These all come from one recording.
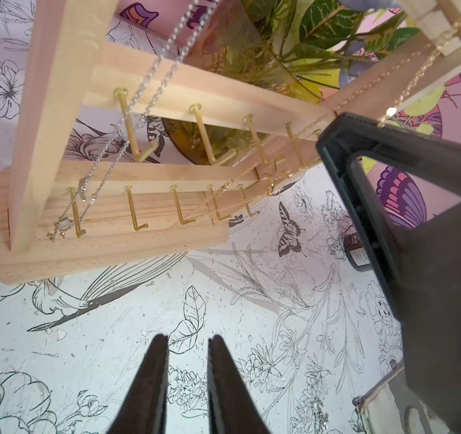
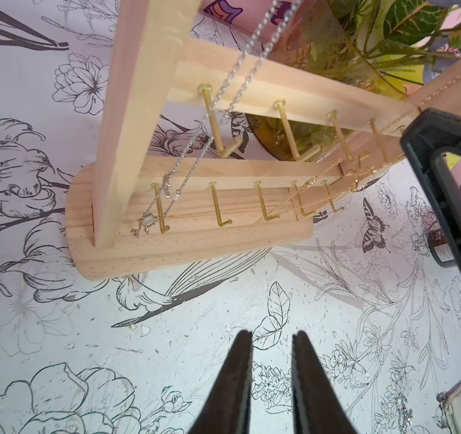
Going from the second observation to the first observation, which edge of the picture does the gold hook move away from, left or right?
right
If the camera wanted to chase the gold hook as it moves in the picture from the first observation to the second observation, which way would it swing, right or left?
right
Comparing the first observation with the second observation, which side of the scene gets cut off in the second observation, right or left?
right
